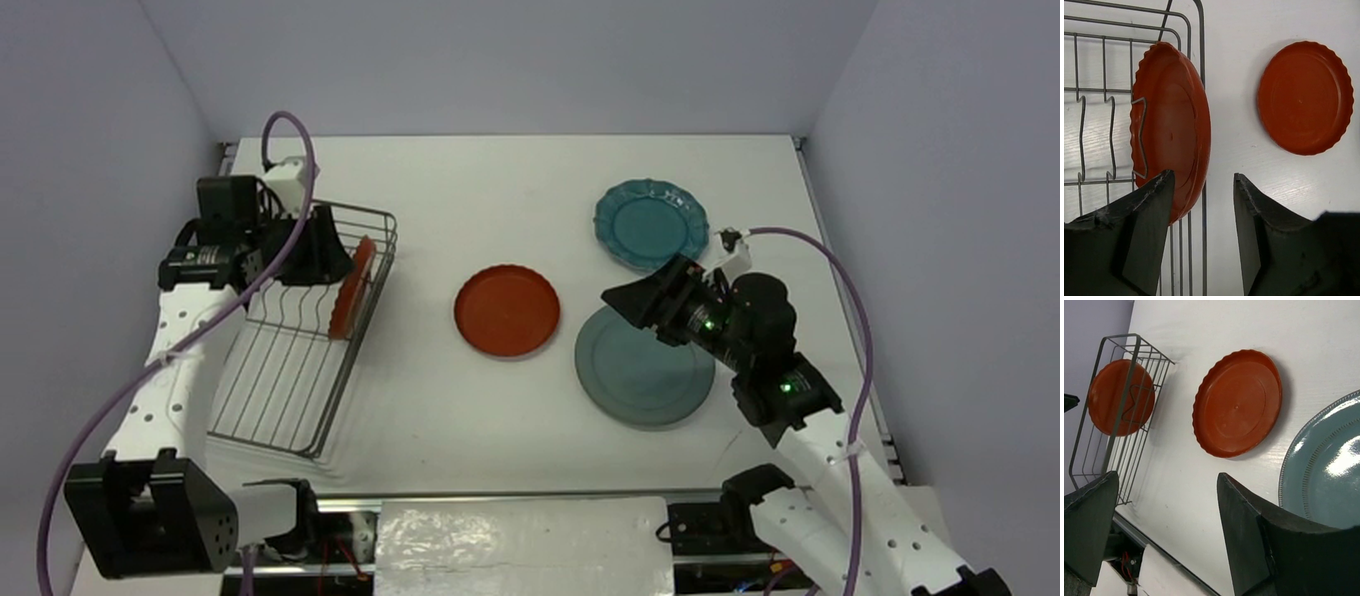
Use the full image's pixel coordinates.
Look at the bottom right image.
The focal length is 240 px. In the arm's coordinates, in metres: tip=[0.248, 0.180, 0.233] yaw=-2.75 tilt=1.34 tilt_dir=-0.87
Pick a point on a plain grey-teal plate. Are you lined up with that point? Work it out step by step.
Plain grey-teal plate: at (1334, 469)
Where the gripper would land if lowered vertically: (1323, 498)
Gap right in the picture ≈ 0.017 m
Gap up in the picture ≈ 0.031 m
Picture right, in the arm's axes = (cos(yaw), sin(yaw)) = (cos(-2.75), sin(-2.75)) = (-0.924, -0.382)
Picture up, in the arm's axes = (-sin(yaw), cos(yaw)) = (0.382, -0.924)
Move = gap right × picture right + gap up × picture up = 0.017 × (-0.924, -0.382) + 0.031 × (0.382, -0.924) = (-0.004, -0.035) m
New position = tip + move = (0.248, 0.180) + (-0.004, -0.035) = (0.244, 0.145) m
Length of the move = √((-0.004)² + (-0.035)²) = 0.035 m
Lined up (within 0.02 m)? 0.035 ≥ 0.02, so no
